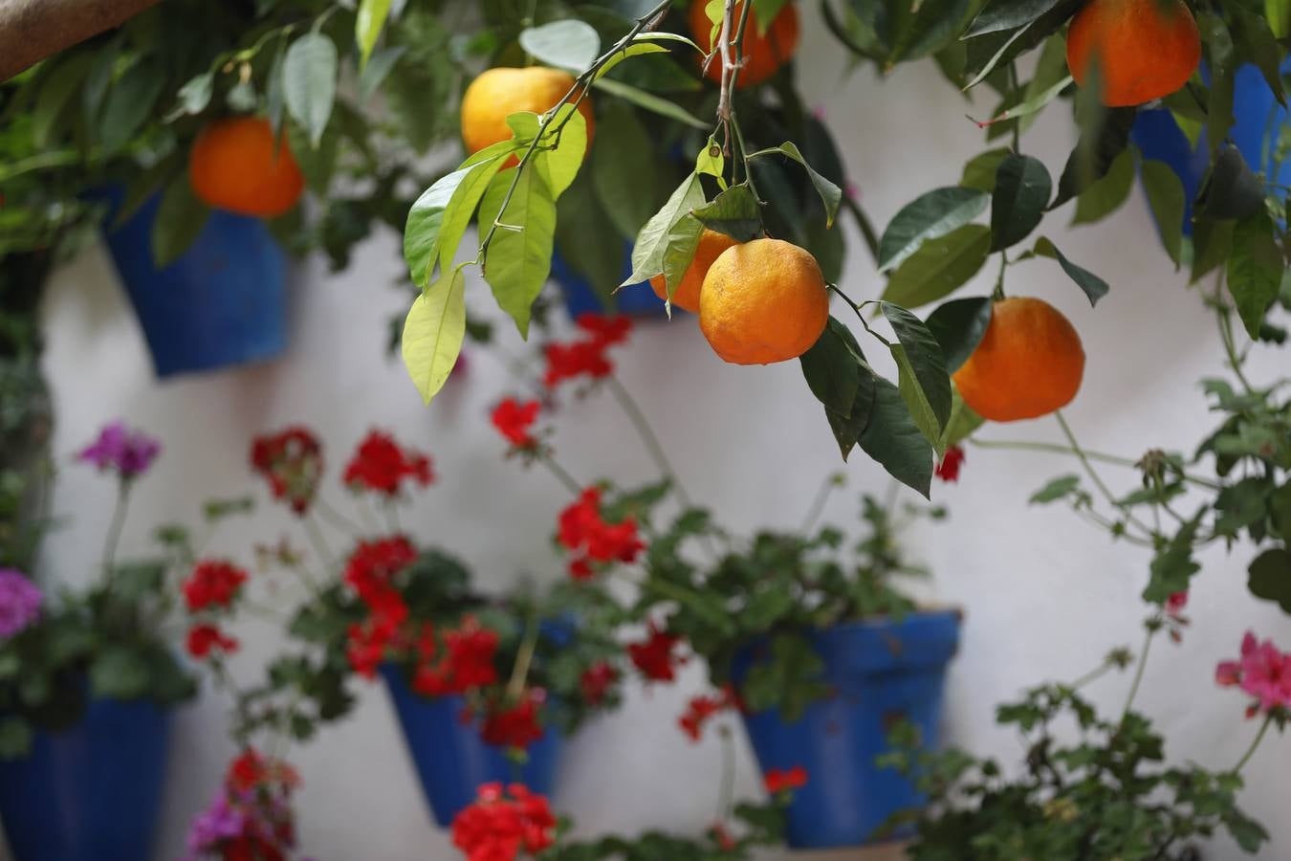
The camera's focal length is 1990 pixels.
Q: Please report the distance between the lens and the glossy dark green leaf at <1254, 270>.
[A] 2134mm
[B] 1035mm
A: B
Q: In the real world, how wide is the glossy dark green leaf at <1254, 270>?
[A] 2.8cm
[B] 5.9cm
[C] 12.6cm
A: A
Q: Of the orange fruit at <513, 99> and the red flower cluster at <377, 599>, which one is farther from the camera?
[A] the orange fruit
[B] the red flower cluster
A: B
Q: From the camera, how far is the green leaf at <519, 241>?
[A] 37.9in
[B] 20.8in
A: A
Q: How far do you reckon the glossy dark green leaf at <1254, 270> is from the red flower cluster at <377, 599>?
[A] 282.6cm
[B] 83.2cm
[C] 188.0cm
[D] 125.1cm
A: B
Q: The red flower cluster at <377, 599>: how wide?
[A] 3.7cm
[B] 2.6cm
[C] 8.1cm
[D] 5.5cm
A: D
